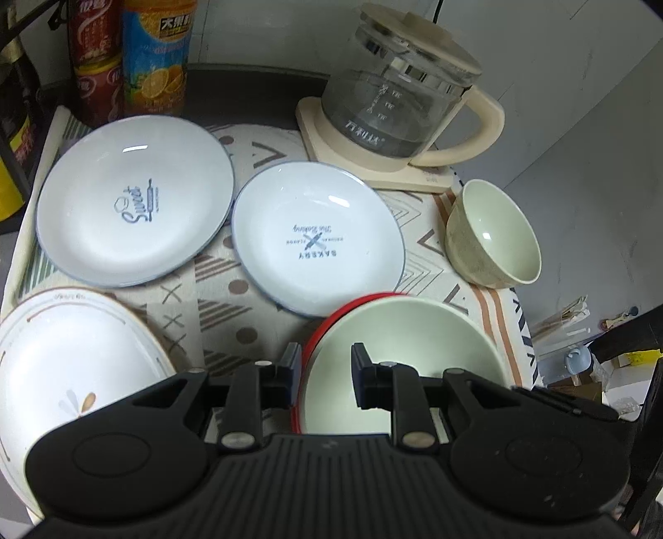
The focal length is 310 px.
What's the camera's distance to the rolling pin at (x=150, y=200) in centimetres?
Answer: 26.6 cm
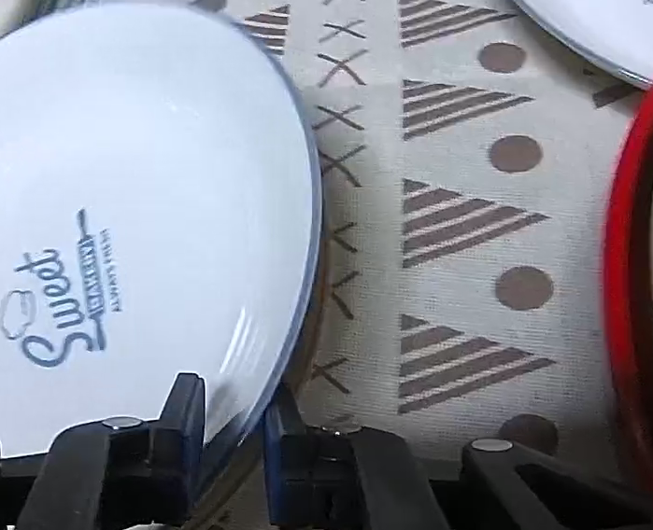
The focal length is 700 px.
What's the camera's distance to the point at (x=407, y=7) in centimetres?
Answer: 26.5 cm
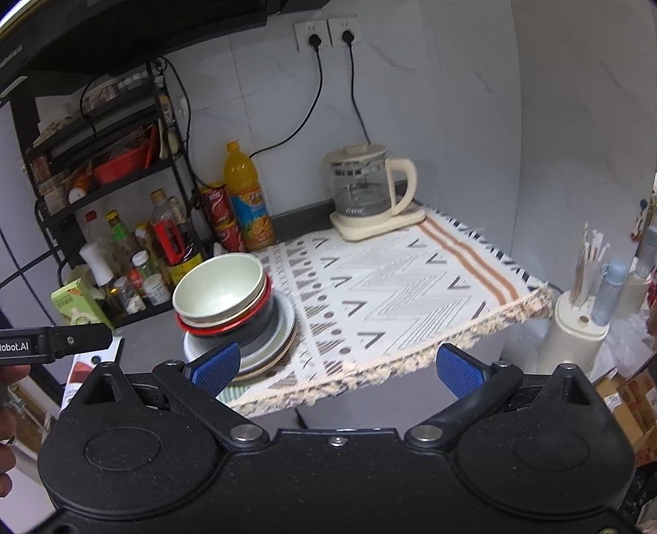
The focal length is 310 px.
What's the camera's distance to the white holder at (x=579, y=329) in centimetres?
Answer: 65.9 cm
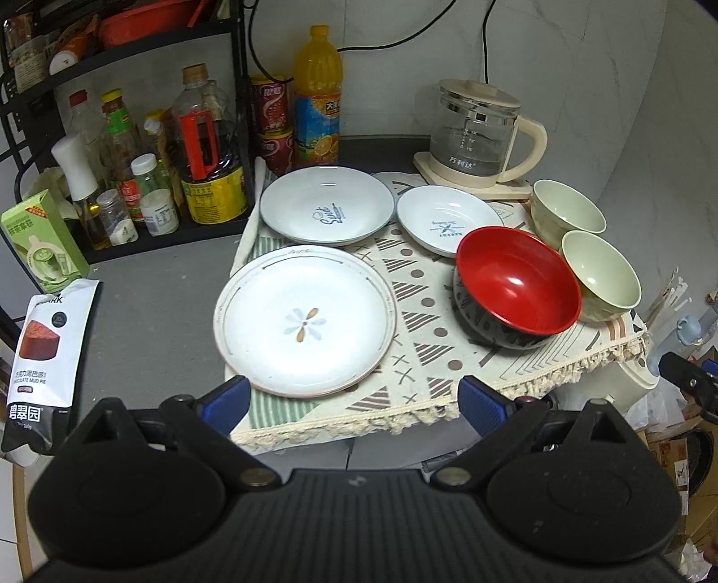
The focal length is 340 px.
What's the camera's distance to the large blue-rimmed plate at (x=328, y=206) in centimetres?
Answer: 52.2 cm
